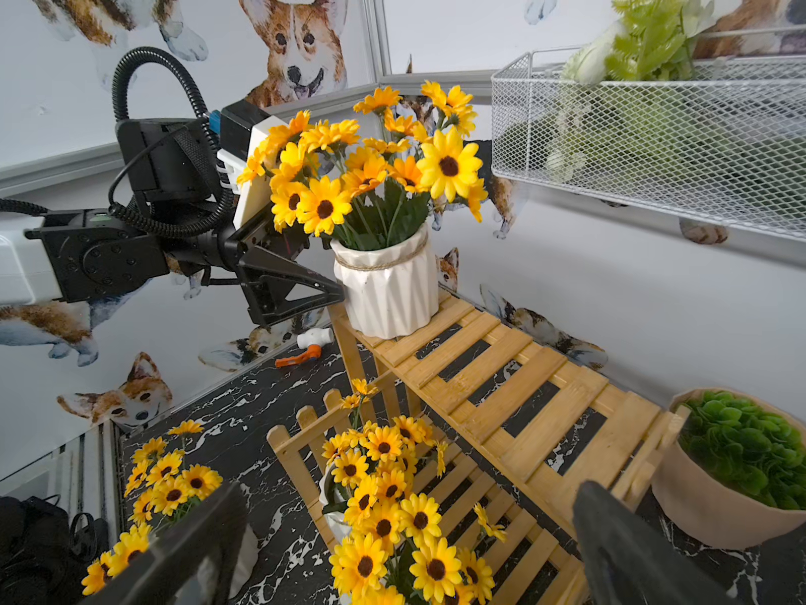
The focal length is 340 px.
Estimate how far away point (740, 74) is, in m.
0.320
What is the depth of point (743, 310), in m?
0.416
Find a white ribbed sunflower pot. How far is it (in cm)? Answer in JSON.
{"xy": [388, 278], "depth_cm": 26.8}
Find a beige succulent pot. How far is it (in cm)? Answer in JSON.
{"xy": [731, 522], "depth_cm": 34.3}
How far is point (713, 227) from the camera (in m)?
0.406
